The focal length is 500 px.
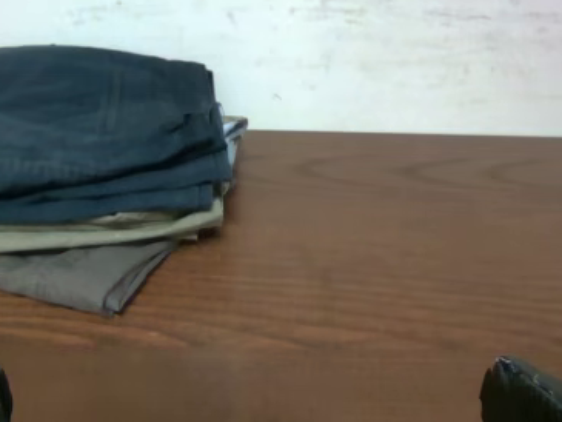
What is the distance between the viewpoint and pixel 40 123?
1.335 feet

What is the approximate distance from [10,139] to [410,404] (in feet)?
1.126

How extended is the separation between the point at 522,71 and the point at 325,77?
0.726ft

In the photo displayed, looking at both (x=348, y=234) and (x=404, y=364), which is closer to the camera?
(x=404, y=364)

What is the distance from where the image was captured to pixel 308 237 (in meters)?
0.419

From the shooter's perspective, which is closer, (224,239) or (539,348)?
(539,348)

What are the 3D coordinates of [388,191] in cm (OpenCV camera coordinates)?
(10.3, -1.9, 49.2)

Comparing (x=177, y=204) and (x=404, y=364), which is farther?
(x=177, y=204)

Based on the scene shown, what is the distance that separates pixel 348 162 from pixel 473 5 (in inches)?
8.25

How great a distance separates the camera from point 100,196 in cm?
36.0

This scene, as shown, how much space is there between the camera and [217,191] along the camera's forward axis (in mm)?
375

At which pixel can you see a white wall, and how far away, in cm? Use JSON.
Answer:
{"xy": [399, 23], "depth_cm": 53.9}

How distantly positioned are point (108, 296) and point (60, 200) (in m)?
0.089

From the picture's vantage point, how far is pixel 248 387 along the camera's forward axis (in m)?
0.290

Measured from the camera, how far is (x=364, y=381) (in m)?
0.301

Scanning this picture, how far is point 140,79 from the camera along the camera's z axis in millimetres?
483

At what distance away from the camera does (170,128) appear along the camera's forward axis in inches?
16.43

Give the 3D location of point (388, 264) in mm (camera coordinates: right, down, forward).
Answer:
(84, 42, 398)
